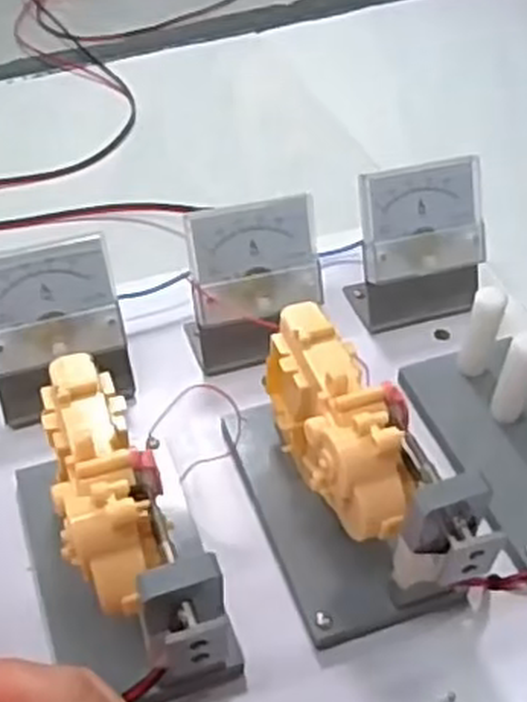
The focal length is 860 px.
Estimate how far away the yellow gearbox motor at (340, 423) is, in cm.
34.4
